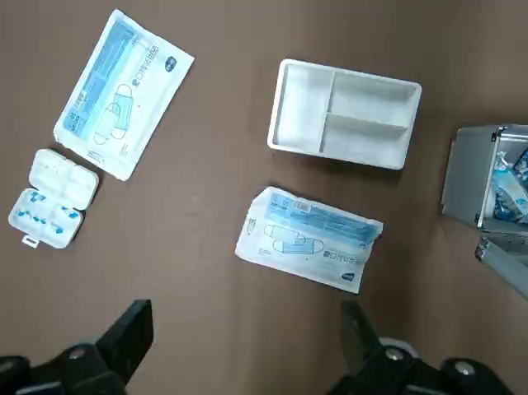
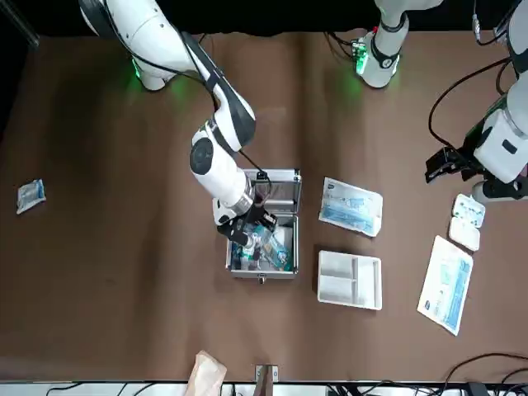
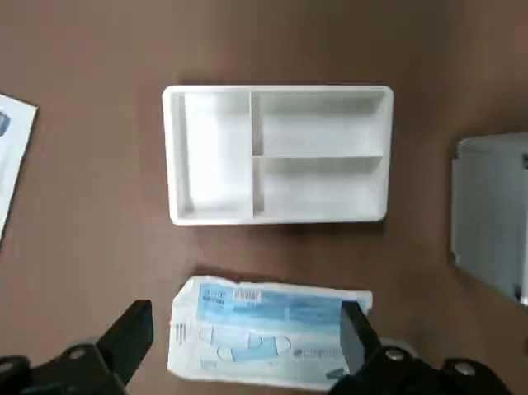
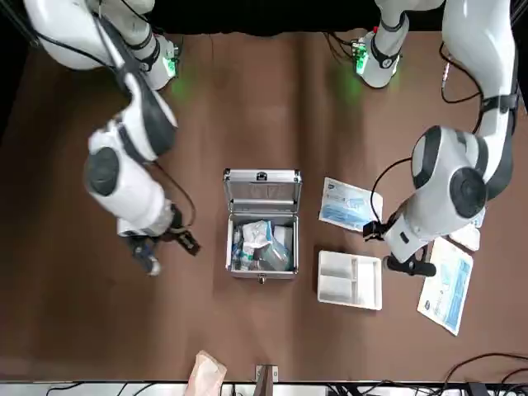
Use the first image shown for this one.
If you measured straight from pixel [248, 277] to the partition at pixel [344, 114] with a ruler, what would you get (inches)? 13.5
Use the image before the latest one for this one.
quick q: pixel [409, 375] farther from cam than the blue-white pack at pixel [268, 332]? No.
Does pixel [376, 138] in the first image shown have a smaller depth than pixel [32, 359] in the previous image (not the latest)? No.
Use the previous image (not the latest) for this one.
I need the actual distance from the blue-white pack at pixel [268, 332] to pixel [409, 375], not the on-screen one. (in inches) 12.9
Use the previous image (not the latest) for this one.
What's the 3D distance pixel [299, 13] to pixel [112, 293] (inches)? 15.3
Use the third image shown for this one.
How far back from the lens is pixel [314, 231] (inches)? 15.2
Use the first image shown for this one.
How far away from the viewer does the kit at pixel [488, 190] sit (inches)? 18.3
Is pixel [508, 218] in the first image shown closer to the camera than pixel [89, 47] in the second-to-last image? No.
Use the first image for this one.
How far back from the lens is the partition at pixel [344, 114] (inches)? 21.6
